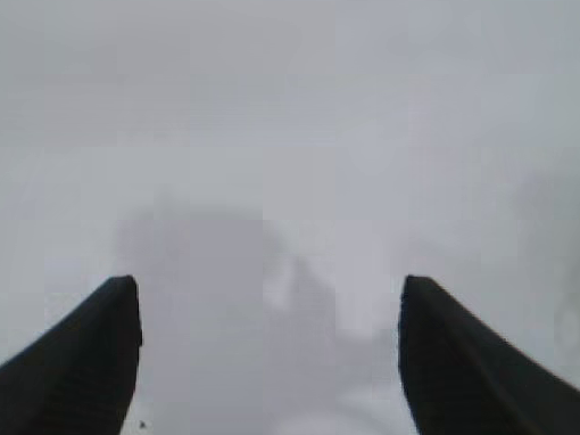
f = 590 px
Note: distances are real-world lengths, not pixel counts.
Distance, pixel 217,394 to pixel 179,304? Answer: 5.0cm
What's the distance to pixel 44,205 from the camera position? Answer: 31.8cm
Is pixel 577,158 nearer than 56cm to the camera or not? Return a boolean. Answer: true
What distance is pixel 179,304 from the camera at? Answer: 31.1cm
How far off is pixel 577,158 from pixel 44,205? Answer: 28.1cm
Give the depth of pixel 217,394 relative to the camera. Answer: 30.7cm
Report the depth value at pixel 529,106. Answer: 30.8cm
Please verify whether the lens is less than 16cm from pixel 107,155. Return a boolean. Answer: false
